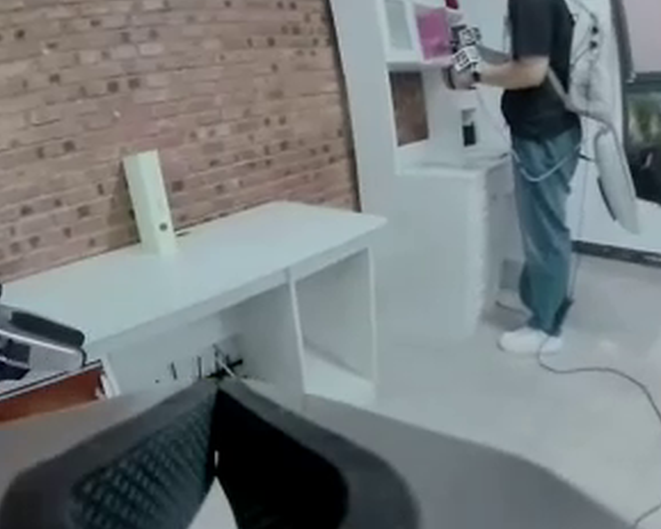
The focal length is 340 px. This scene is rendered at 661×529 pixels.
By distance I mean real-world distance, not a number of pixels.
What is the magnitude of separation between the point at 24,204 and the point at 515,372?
78.74 inches

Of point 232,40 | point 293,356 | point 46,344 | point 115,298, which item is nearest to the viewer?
point 46,344

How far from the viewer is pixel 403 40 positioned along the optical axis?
1.530 m

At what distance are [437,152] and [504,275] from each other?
84.5cm

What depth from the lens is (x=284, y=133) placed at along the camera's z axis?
151.7cm

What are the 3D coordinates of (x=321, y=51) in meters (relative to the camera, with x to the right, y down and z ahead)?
(0.006, -1.052, 1.562)

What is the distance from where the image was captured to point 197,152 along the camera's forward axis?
123.9cm

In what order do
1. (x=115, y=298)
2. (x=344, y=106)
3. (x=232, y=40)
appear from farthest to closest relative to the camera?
1. (x=344, y=106)
2. (x=232, y=40)
3. (x=115, y=298)

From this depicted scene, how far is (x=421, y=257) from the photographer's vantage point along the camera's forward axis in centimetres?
173.0

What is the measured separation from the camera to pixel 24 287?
81.2cm

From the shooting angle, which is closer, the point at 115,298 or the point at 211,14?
the point at 115,298

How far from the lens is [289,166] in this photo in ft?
5.172

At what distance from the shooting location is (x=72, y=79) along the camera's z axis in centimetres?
83.0

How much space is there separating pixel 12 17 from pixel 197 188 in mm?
949

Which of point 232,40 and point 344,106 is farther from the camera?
point 344,106

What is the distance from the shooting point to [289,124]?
1.522 metres

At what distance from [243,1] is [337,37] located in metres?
0.520

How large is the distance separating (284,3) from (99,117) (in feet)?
3.411

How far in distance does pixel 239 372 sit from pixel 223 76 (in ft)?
4.292

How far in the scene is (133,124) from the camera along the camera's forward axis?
1.029 m

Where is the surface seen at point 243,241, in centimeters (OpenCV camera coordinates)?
(-26.8, -6.9, 106.3)

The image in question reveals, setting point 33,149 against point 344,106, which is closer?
point 33,149

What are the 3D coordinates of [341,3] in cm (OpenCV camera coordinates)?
(13.0, -123.4, 142.7)
